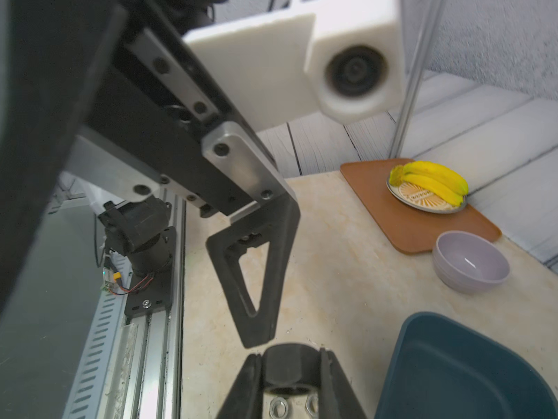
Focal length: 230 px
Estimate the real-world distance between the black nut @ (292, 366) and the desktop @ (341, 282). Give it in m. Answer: 0.370
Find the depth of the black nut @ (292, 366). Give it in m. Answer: 0.073
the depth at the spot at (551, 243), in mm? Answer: 442
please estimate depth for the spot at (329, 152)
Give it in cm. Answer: 79.1
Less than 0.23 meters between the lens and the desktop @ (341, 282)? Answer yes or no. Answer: no
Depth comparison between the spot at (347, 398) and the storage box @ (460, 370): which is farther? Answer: storage box @ (460, 370)
